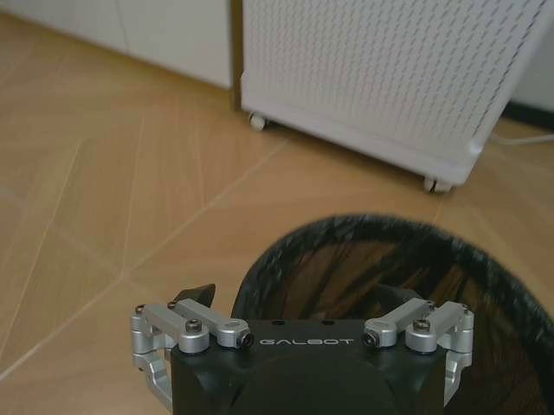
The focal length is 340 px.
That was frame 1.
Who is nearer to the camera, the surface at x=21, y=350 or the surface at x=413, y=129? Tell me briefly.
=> The surface at x=21, y=350 is nearer the lens.
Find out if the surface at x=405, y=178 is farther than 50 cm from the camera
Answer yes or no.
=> yes
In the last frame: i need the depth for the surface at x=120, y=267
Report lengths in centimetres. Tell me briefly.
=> It's roughly 57.7 cm from the lens.
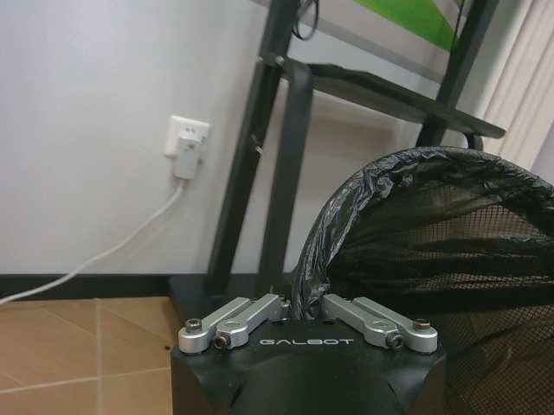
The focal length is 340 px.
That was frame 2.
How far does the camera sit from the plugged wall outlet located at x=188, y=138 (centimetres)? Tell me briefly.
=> 70.5 cm or so.
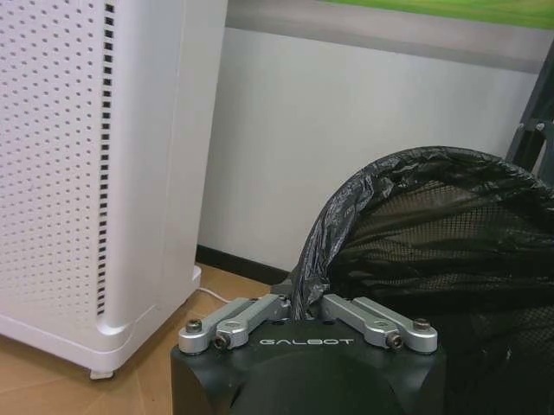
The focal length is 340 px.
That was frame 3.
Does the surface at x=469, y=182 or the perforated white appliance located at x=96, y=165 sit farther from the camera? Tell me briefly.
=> The perforated white appliance located at x=96, y=165 is the more distant one.
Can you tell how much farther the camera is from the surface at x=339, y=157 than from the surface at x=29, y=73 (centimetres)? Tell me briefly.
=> By about 44.0 cm.
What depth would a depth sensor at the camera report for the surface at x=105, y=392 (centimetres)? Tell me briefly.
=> 59.2 cm.
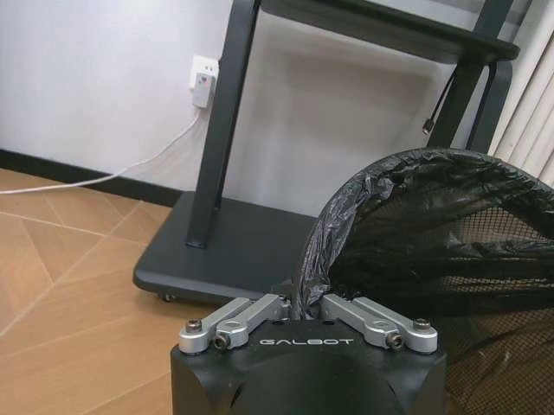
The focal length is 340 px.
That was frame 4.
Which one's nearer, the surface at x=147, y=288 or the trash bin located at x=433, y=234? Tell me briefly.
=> The trash bin located at x=433, y=234 is closer to the camera.
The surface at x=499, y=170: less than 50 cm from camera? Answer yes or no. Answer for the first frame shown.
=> no
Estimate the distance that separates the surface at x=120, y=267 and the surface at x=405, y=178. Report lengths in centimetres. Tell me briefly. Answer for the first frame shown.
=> 62.5 cm
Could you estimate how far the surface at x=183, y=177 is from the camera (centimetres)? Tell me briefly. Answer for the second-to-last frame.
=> Roughly 63.0 cm from the viewpoint.
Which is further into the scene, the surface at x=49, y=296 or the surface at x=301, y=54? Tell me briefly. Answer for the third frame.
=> The surface at x=301, y=54, it's more distant.
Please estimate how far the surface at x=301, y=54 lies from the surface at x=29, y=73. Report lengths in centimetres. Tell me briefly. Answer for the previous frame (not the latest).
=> Roughly 59.0 cm in a straight line.
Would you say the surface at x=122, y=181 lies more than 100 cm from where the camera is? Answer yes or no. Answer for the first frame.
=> no
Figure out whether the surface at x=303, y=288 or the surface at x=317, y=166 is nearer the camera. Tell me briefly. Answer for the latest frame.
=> That's the surface at x=303, y=288.
